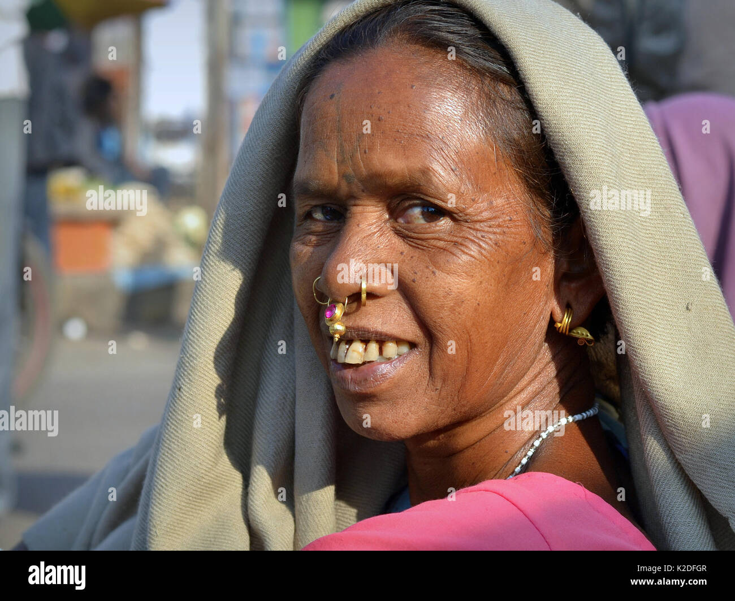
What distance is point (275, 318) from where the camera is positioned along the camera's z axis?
2.11 meters

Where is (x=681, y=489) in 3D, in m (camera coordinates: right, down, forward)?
(0.58, 0.35, 1.56)

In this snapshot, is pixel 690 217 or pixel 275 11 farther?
pixel 275 11

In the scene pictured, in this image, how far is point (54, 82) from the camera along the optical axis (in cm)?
750

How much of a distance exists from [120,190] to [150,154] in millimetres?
12107

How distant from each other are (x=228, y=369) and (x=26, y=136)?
5.68m

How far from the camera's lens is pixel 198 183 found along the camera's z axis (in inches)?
562

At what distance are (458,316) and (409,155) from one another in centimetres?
33

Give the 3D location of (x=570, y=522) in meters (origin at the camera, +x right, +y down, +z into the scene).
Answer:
(0.34, 0.37, 1.39)

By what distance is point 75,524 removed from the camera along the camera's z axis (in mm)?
2330

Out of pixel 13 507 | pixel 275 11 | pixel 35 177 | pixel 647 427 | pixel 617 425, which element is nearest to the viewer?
pixel 647 427

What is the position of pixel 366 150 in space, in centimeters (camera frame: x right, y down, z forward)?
(0, -30, 167)

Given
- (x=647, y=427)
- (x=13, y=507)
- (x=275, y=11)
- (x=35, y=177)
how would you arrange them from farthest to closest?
(x=275, y=11)
(x=35, y=177)
(x=13, y=507)
(x=647, y=427)

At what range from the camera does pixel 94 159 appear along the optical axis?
9.58 metres

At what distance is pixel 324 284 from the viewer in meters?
1.71

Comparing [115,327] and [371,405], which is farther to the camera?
[115,327]

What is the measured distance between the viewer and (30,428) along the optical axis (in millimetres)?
7004

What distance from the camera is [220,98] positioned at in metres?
12.6

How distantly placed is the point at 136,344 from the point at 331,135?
9398mm

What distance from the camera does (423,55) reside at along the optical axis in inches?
66.5

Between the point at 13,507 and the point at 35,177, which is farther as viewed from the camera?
the point at 35,177

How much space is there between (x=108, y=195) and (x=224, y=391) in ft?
33.4

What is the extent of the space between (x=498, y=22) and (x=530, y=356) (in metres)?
0.69
